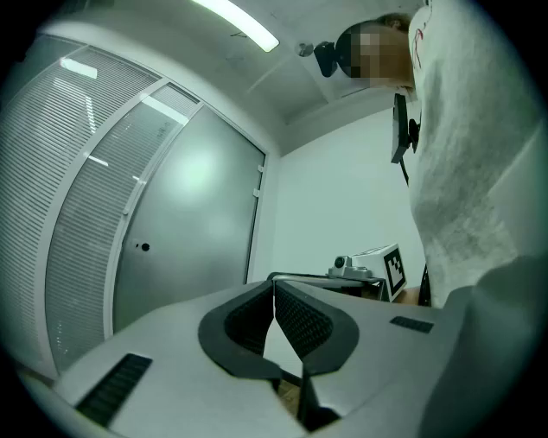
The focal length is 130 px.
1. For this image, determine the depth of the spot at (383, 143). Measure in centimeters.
83.9
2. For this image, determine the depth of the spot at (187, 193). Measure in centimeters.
77.0
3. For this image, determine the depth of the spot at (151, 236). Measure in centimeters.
56.9
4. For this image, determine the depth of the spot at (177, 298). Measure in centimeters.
59.7
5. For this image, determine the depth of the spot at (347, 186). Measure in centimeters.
97.0
